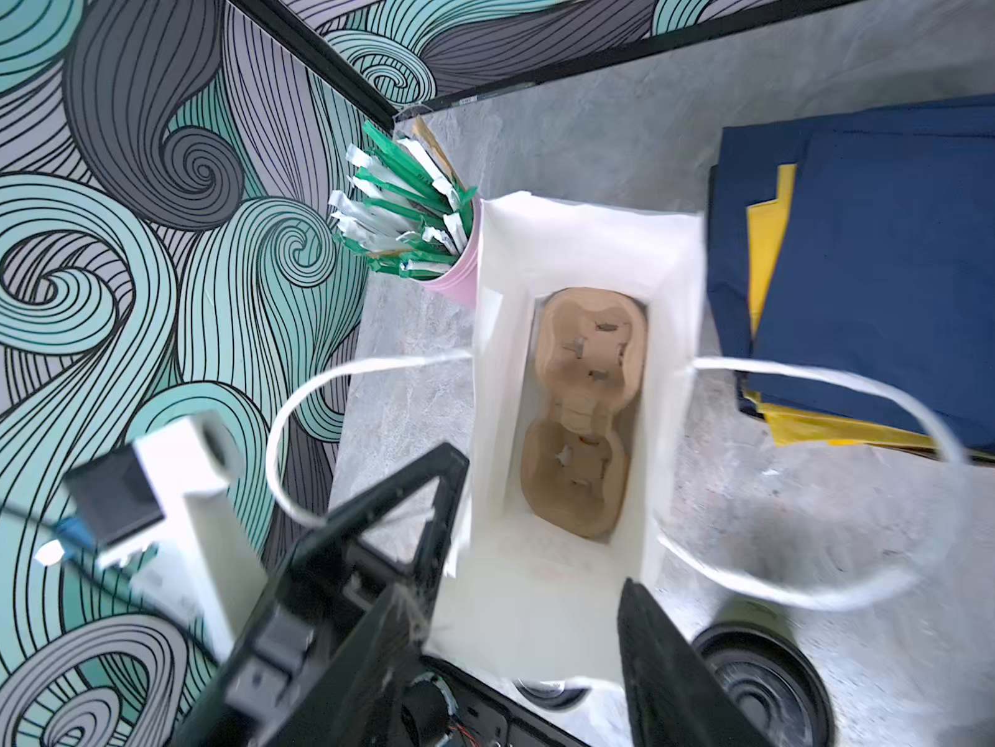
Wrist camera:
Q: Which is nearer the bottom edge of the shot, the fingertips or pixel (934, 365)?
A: the fingertips
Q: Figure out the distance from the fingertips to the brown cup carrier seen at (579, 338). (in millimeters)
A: 266
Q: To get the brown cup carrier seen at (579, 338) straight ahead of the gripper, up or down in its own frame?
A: down
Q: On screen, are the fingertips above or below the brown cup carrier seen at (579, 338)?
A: below
